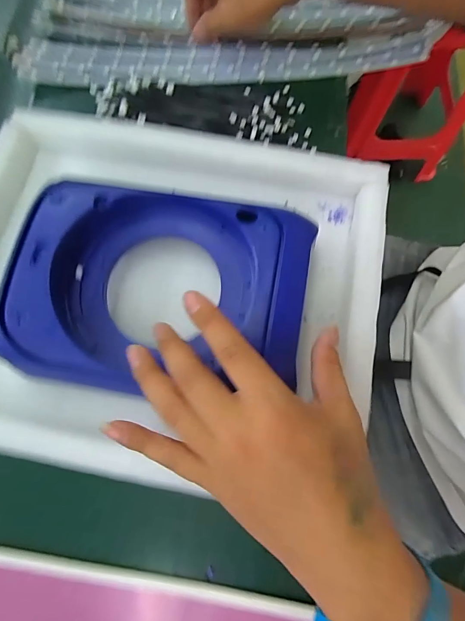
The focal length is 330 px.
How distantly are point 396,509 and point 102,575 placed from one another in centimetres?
29.9

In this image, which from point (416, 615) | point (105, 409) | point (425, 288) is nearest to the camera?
point (416, 615)

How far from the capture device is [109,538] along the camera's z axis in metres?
0.268

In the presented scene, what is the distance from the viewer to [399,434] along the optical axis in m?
0.383

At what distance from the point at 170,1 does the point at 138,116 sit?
17.9cm

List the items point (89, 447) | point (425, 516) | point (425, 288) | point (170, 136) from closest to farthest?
point (89, 447)
point (170, 136)
point (425, 516)
point (425, 288)

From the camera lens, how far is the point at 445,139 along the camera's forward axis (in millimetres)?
1023

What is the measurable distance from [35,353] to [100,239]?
0.339 feet

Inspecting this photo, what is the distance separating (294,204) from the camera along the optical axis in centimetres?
31.8

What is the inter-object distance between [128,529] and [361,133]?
3.671ft

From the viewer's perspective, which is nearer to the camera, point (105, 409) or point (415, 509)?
point (105, 409)

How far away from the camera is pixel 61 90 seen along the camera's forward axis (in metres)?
0.380

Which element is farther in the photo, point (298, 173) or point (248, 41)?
point (248, 41)

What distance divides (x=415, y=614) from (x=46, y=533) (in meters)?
0.267

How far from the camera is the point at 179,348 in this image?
0.210 metres

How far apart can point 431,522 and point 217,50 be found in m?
0.577

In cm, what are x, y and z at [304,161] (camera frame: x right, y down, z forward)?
(6.3, -13.1, 29.8)

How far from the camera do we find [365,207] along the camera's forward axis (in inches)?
11.36

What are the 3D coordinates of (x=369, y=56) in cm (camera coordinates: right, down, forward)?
(14.7, -27.3, 36.9)

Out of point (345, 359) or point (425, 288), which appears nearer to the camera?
point (345, 359)

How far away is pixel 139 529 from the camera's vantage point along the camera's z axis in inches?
10.92

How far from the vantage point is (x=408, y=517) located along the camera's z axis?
35.9cm

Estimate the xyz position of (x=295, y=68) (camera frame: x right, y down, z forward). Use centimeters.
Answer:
(7.0, -26.9, 37.9)
